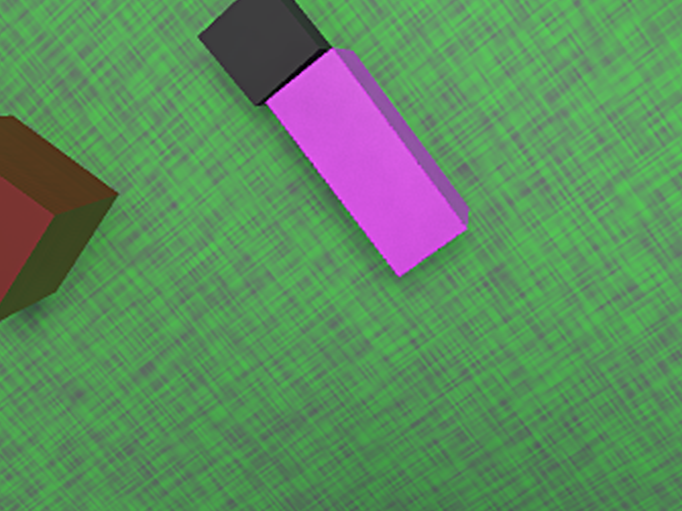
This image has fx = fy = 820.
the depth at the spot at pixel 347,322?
37.0 centimetres
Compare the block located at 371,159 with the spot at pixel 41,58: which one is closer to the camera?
the block located at 371,159
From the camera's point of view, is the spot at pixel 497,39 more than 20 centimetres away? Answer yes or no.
yes
